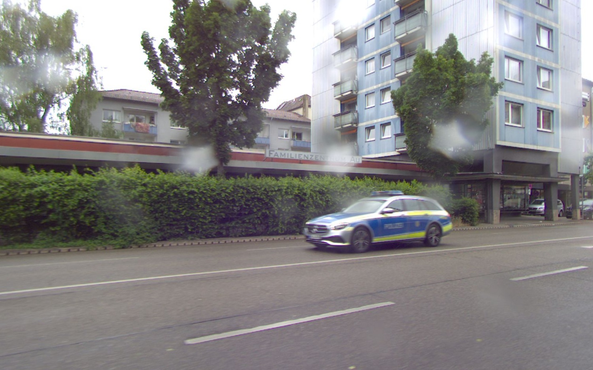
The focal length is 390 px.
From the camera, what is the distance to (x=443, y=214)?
12.3 m

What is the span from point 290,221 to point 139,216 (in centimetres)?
648

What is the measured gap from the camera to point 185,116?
15752mm

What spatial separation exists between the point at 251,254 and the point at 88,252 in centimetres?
450

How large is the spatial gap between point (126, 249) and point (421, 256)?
314 inches

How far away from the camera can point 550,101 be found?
28.4 metres

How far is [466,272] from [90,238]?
10477mm

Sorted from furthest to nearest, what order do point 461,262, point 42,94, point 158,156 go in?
1. point 42,94
2. point 158,156
3. point 461,262

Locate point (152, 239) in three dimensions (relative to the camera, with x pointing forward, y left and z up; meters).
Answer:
(12.63, 4.83, -1.76)

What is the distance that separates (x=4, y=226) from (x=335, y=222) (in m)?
9.70

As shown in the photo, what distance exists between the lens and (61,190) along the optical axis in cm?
1122

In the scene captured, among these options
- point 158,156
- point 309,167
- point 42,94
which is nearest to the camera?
point 158,156

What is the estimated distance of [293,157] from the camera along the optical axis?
865 inches

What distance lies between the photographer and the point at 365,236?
10.6m

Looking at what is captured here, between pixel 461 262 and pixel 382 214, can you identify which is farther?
pixel 382 214

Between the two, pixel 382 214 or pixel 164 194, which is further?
pixel 164 194

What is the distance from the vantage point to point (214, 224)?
1411 centimetres

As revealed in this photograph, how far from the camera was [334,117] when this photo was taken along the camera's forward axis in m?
35.9

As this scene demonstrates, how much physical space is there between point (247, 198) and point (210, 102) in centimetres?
401

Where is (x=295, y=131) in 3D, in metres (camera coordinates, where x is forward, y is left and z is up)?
(61.77, 0.31, 8.22)

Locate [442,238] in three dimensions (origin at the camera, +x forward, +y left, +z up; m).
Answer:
(11.62, -4.22, -1.49)

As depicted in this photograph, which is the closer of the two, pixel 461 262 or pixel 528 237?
pixel 461 262

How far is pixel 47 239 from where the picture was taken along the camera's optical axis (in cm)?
1098
